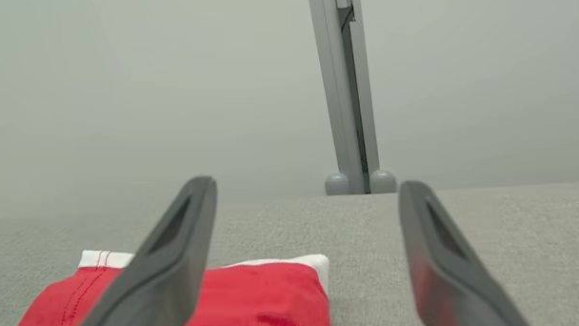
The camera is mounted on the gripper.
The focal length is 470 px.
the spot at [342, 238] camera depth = 35 cm.
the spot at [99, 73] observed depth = 74 cm.
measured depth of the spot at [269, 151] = 73 cm.
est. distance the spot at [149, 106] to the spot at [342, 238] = 49 cm.
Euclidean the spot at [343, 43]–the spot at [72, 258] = 43 cm.
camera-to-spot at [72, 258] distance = 41 cm.
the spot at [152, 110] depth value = 75 cm.
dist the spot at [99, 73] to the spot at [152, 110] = 10 cm.
